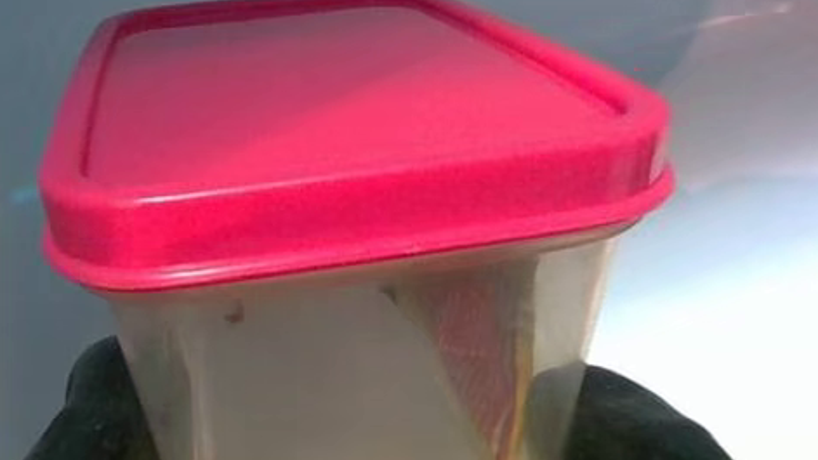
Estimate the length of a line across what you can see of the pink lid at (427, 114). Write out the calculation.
True size ≈ 6.1 cm
Edges: (42, 163), (644, 88)
Apparent size = √((644 − 42)² + (163 − 88)²) = 607 px
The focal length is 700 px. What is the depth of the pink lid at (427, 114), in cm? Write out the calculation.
Distance from the camera = focal length × true size / apparent size = 700 × 6.1 / 607 = 7.0 cm
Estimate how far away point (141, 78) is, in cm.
9.4
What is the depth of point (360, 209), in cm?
6.1
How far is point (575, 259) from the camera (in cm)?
6.9
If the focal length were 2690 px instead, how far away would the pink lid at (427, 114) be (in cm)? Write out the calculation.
Distance from the camera = focal length × true size / apparent size = 2690 × 6.1 / 607 = 27.0 cm
